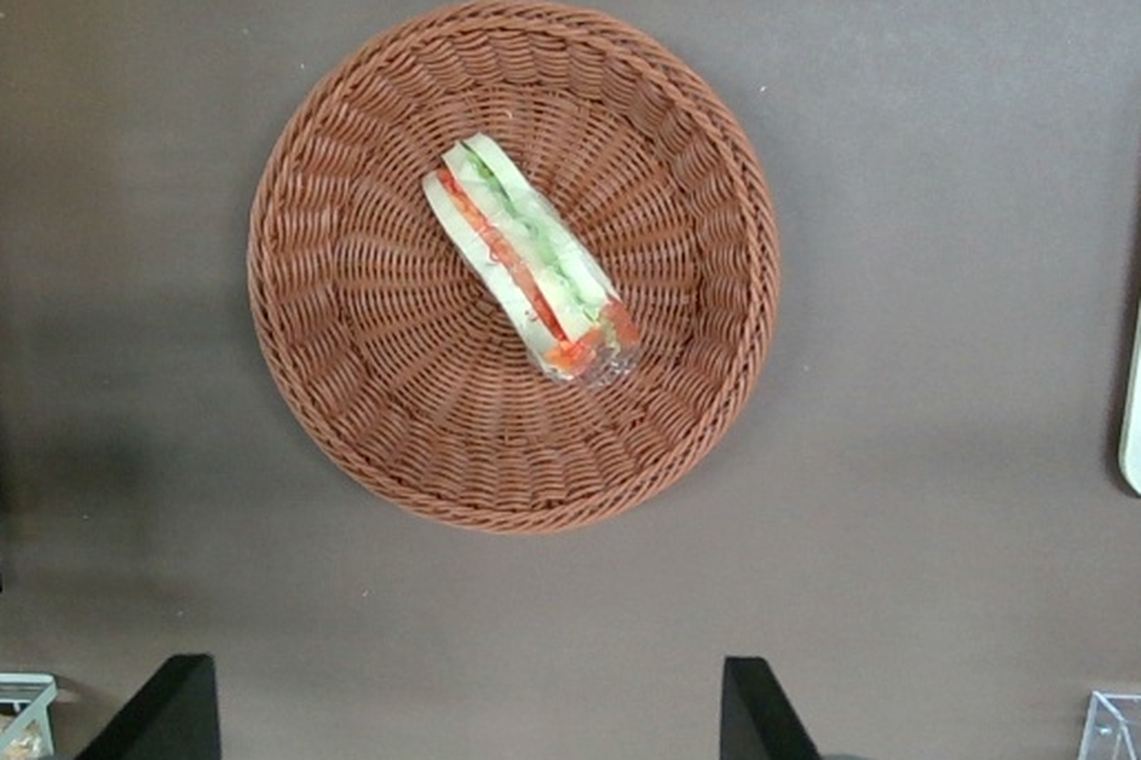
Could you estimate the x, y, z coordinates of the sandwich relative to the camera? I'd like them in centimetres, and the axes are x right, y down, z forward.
[-0.7, -6.8, 42.5]
